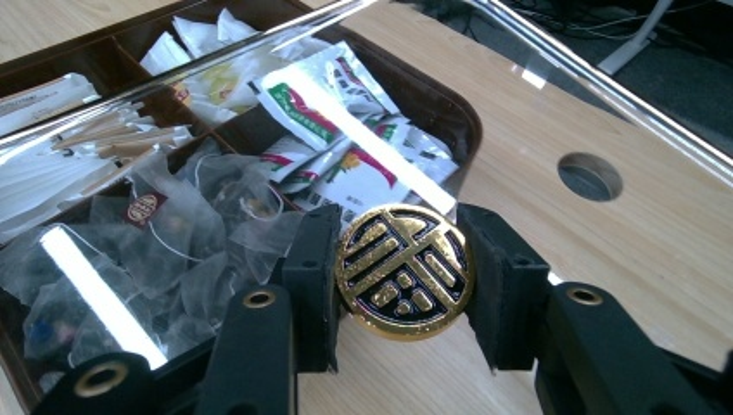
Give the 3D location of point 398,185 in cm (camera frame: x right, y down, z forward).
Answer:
(1.8, -1.2, 21.1)

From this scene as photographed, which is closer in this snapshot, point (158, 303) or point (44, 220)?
point (158, 303)

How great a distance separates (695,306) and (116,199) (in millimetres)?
349

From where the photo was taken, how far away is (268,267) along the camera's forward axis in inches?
7.04

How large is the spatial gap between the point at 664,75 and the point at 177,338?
6.286 ft

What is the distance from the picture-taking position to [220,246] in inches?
7.08

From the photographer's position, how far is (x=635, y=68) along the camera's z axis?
1492 mm

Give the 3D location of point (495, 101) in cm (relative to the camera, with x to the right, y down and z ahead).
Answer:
(11.7, -9.6, 33.8)

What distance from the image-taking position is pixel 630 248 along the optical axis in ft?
0.84

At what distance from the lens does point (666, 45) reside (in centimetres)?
159.4

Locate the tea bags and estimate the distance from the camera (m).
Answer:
(173, 234), 0.178 m

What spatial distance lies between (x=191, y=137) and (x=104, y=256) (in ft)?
0.27

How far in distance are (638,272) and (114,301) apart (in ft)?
0.99

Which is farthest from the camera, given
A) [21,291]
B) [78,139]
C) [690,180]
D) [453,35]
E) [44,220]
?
[453,35]

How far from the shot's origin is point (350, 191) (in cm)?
21.8

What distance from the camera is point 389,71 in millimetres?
266

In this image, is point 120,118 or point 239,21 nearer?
point 120,118

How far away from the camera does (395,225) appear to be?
0.09m
